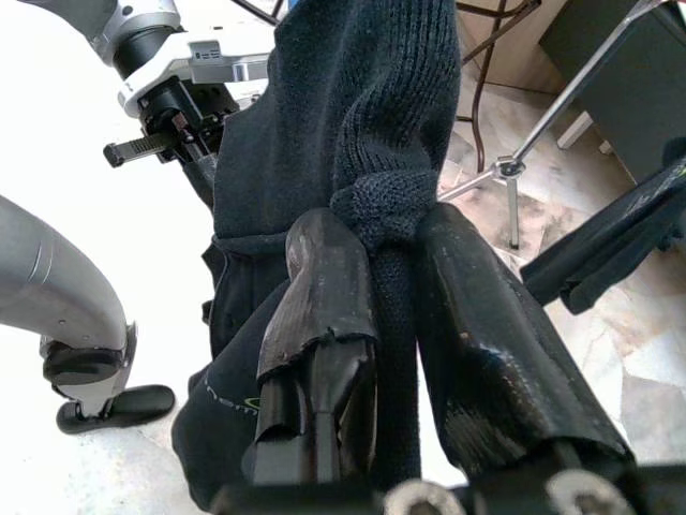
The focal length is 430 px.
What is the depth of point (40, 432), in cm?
73.2
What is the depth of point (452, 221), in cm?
7.9
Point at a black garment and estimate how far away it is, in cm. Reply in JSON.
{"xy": [596, 256], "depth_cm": 70.8}
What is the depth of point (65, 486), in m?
0.701
